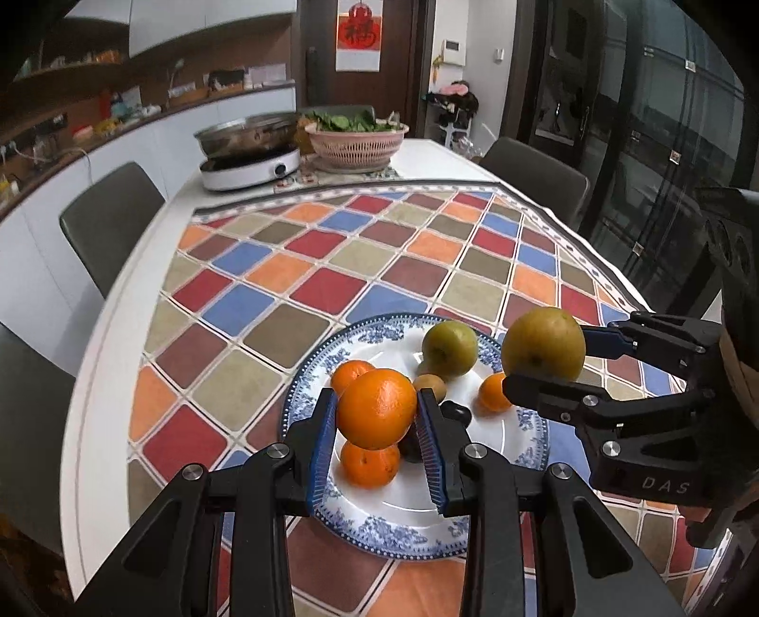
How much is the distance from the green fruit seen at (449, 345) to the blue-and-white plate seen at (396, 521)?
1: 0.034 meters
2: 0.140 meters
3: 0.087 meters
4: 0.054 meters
2
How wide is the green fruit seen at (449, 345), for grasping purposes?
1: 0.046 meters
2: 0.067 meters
1
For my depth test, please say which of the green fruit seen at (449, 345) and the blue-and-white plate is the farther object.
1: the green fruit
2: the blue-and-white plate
1
